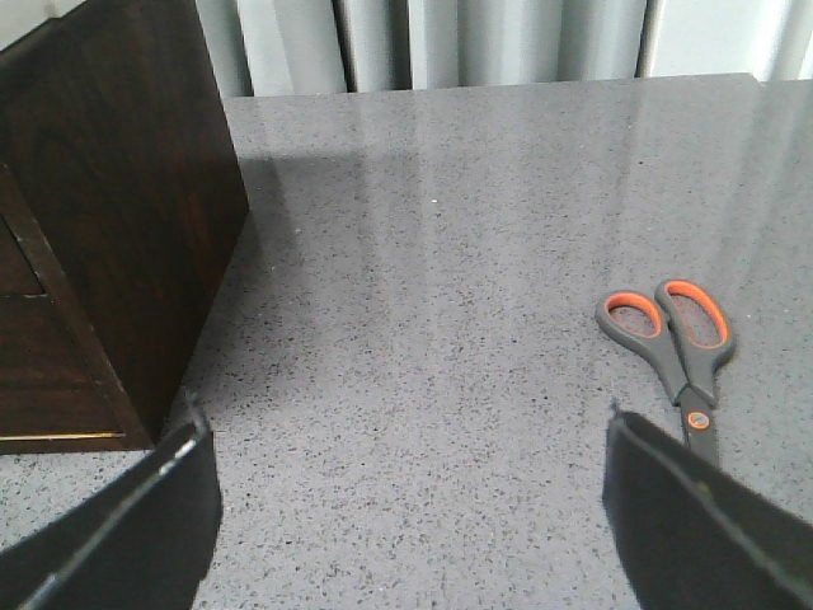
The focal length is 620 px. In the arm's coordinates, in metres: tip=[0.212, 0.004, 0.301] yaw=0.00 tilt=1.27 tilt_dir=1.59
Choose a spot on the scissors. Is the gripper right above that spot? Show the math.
Scissors: at (684, 362)
Going straight down, the gripper lands: below the picture
Error right in the picture ≈ 0.147 m
Error up in the picture ≈ 0.185 m
Picture right, in the arm's axes = (cos(yaw), sin(yaw)) = (cos(0.00), sin(0.00)) = (1.000, 0.000)
Picture up, in the arm's axes = (-sin(yaw), cos(yaw)) = (0.000, 1.000)
Move = error right × picture right + error up × picture up = 0.147 × (1.000, 0.000) + 0.185 × (0.000, 1.000) = (0.147, 0.185) m
Goal = tip + move = (0.212, 0.004) + (0.147, 0.185) = (0.359, 0.189) m
Length of the move = √(0.147² + 0.185²) = 0.236 m
Lined up (within 0.02 m)? 0.236 ≥ 0.02, so no
